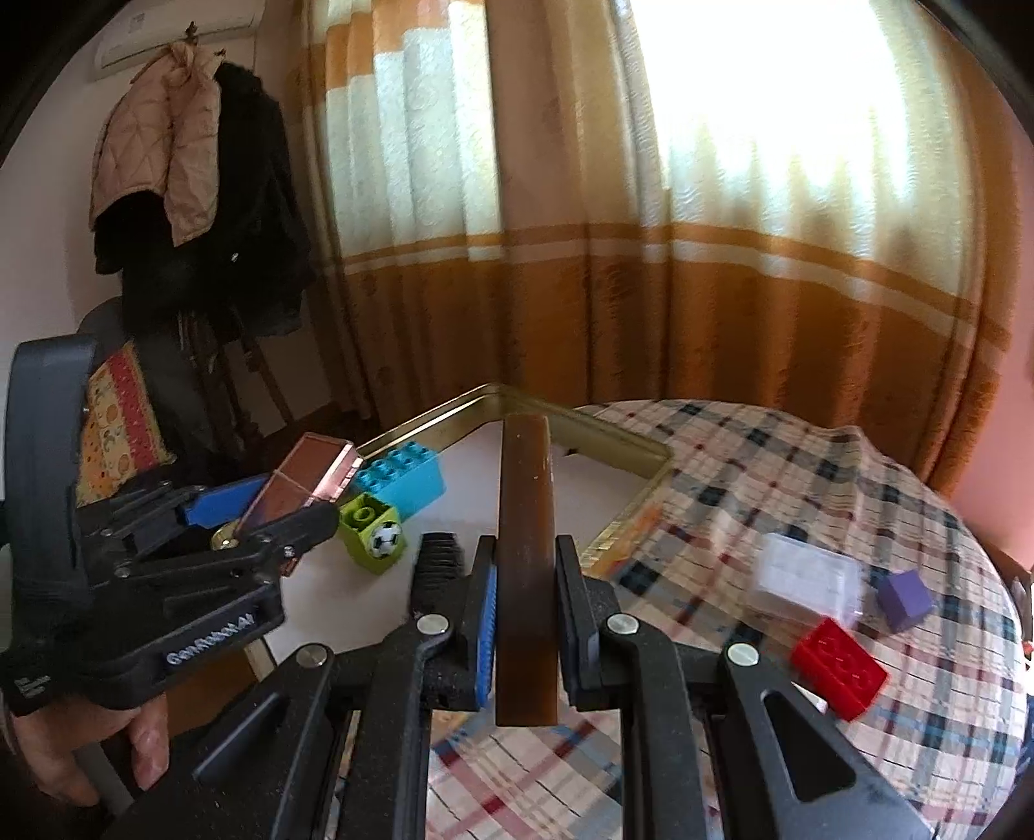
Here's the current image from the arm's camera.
> Is the brown comb less than 30 mm wide from edge to edge? (Y/N)
Y
> Does sliding the brown comb across to the blue brick at [404, 477] bring it closer to the camera or take it farther from the camera?
farther
> Looking from the brown comb in the image, is the blue brick at [404, 477] up or down?
up
